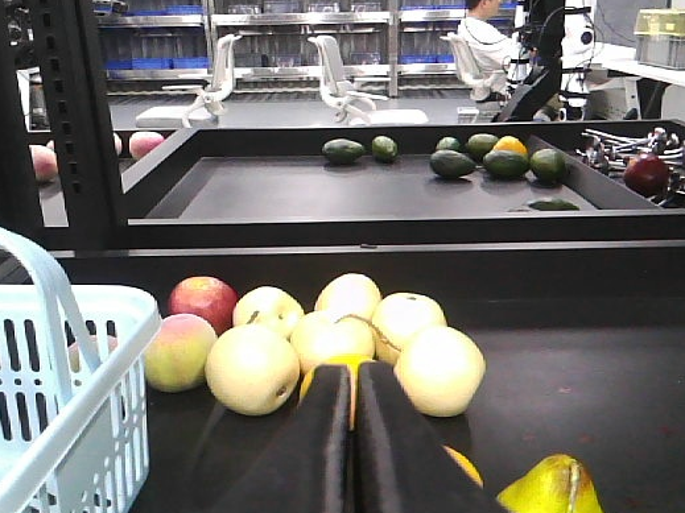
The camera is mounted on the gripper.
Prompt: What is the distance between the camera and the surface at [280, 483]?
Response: 3.1 inches

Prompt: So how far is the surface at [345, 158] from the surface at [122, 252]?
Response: 29.4 inches

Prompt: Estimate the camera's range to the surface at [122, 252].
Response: 32.7 inches

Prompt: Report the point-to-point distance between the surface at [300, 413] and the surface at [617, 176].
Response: 52.9 inches

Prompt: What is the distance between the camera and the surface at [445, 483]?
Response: 3.1 inches

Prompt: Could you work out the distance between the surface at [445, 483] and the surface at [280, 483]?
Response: 0.8 inches

